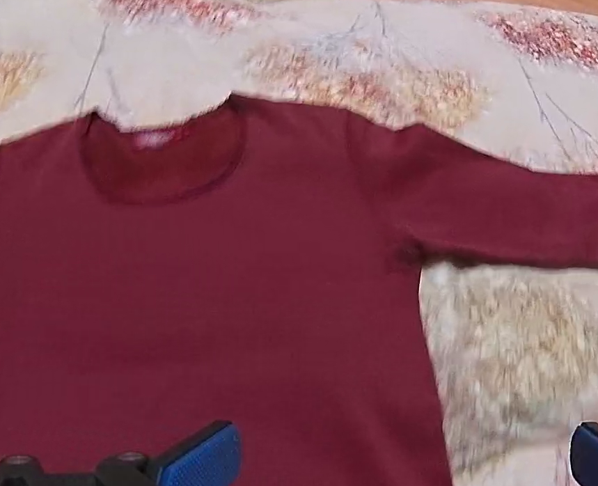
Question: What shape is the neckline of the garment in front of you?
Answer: Rounded scoop

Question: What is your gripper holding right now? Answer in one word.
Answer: Nothing

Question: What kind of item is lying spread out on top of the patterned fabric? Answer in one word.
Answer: Shirt

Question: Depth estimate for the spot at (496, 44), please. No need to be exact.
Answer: about 26 in

